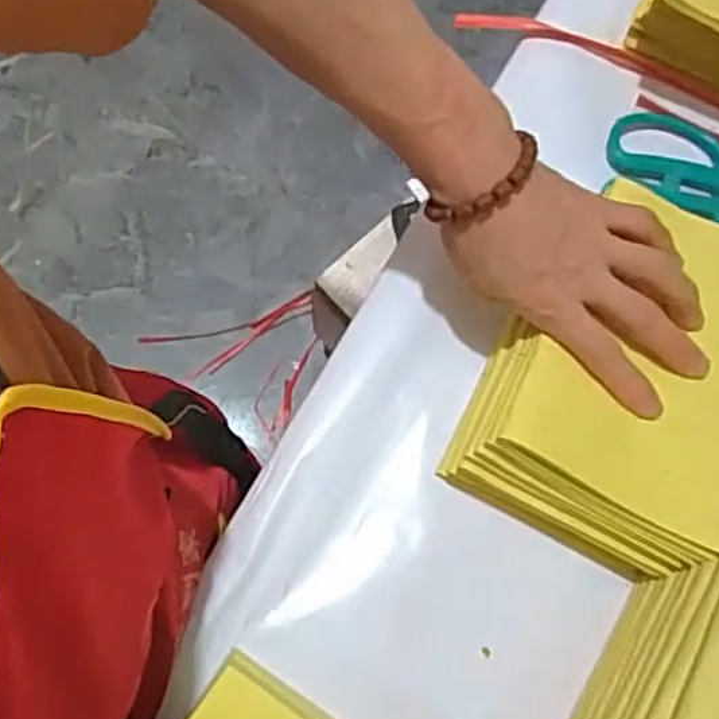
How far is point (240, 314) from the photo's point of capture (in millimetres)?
1403

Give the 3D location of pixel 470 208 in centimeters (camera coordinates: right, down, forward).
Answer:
(5.0, -6.9, 38.4)

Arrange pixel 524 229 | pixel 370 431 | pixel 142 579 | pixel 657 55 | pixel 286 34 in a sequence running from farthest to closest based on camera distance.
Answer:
pixel 657 55
pixel 370 431
pixel 524 229
pixel 286 34
pixel 142 579

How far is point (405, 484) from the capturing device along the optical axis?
1.514 feet

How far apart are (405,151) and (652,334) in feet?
0.51

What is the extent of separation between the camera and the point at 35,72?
4.761 ft

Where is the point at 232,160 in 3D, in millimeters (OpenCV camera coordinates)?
(-229, -354, 1457)

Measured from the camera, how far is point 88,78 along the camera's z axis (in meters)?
1.49

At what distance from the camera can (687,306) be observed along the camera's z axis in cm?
42.4

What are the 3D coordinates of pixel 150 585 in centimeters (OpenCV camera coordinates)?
(-8.3, 8.9, 31.6)

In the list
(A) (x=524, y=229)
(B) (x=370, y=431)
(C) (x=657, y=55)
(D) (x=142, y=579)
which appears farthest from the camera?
(C) (x=657, y=55)

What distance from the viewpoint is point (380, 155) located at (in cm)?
146.0

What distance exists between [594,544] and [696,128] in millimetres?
263

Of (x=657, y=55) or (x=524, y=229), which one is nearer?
(x=524, y=229)

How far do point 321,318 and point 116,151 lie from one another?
2.929 ft

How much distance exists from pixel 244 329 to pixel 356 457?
96.9 cm

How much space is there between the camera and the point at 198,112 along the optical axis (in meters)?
1.49

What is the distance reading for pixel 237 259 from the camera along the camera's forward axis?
55.81 inches

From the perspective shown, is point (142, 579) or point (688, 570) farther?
point (688, 570)

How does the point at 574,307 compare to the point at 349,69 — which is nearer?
the point at 349,69

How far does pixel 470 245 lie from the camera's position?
0.40 m

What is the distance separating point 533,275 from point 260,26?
0.17 metres

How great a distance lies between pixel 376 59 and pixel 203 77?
127.9 centimetres
